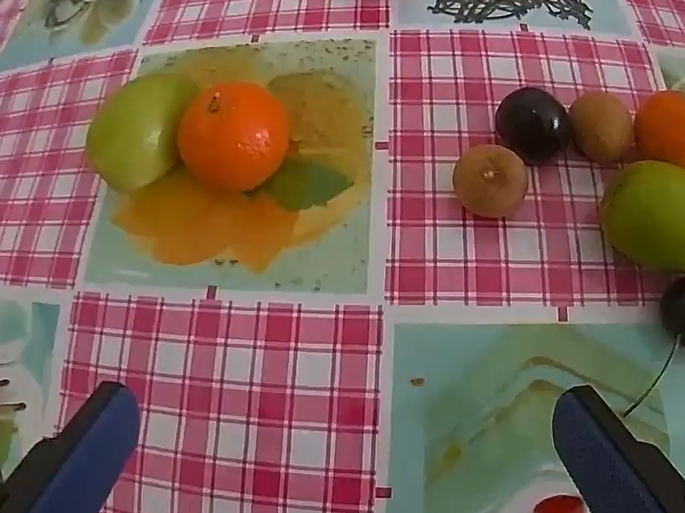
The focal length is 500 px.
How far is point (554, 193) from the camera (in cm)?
17.4
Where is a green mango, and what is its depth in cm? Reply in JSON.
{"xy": [674, 216], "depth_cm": 13.4}
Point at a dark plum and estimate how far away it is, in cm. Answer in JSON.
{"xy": [533, 124], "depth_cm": 16.2}
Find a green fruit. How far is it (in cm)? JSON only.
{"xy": [133, 140], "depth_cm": 17.0}
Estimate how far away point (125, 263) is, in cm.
18.4
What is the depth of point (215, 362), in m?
0.17
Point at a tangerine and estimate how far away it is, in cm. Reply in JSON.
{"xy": [235, 136], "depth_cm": 16.4}
